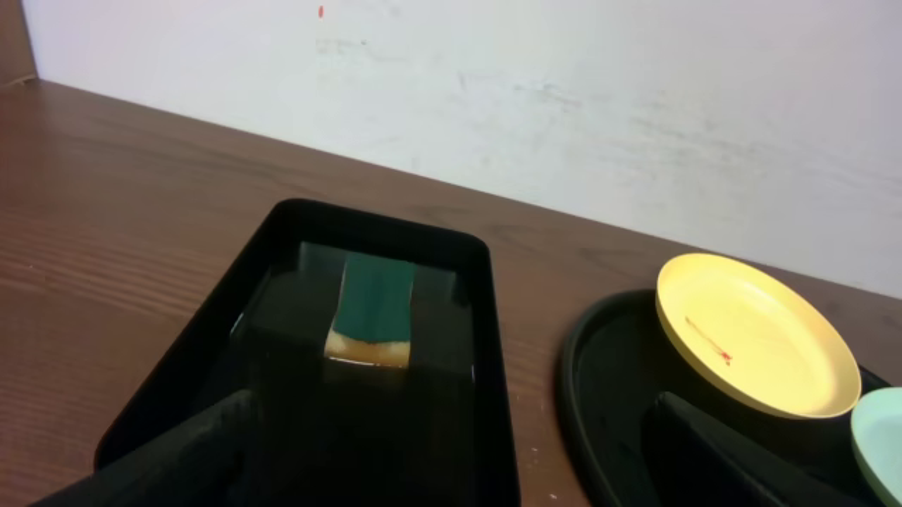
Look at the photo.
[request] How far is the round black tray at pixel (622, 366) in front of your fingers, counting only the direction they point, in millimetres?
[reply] The approach depth from the fingertips to the round black tray at pixel (622, 366) is about 219mm.
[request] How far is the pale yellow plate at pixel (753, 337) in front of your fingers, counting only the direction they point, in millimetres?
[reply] The approach depth from the fingertips to the pale yellow plate at pixel (753, 337) is about 284mm.
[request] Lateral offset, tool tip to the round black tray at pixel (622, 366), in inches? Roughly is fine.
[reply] Measured left/right from the fingertips, the round black tray at pixel (622, 366) sits 5in right.
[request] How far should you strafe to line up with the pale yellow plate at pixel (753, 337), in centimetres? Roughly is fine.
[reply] With respect to the gripper tips, the lateral displacement of the pale yellow plate at pixel (753, 337) is 28cm right.
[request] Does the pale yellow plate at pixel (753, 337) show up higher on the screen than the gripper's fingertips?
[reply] Yes.
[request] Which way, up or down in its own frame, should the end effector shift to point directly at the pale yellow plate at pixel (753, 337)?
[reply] In gripper coordinates, pointing straight at the pale yellow plate at pixel (753, 337) requires the gripper to move down.
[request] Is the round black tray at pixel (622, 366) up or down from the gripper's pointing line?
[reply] In the gripper's own frame, the vertical direction toward the round black tray at pixel (622, 366) is down.
